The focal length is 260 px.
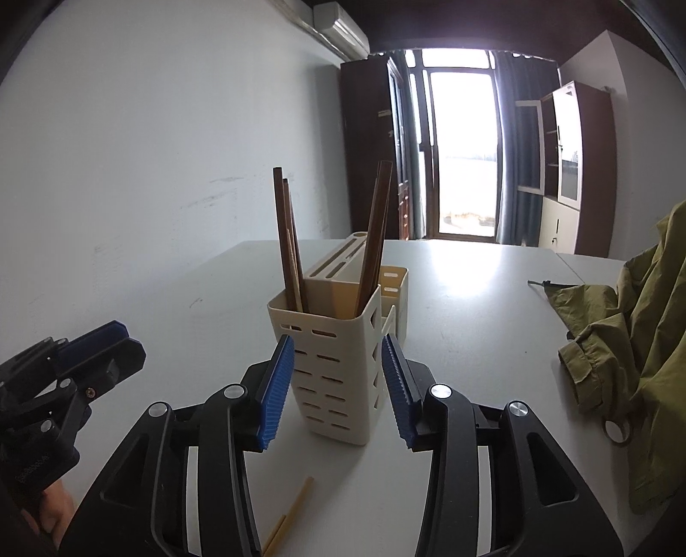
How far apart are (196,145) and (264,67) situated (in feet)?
2.24

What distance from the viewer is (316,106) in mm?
1576

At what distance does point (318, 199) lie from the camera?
1768 mm

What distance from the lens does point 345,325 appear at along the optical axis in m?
0.17

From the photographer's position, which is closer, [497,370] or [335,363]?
[335,363]

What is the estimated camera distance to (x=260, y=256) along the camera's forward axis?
0.83 metres

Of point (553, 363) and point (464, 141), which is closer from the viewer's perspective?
point (553, 363)

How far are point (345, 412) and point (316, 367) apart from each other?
0.186ft

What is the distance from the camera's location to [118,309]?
58.5cm

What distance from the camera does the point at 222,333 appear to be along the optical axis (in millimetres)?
451

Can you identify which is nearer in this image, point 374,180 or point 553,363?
point 553,363

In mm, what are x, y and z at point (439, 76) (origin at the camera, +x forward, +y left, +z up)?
(2321, -1169, 2483)

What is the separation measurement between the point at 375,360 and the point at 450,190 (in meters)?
3.26

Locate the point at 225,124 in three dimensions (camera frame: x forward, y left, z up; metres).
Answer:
(0.897, 0.501, 0.669)

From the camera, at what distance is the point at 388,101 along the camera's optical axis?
5.781ft

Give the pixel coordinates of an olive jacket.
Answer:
(634, 342)

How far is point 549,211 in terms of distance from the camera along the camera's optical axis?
1986 mm

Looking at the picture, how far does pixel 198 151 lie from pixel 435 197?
284.4cm
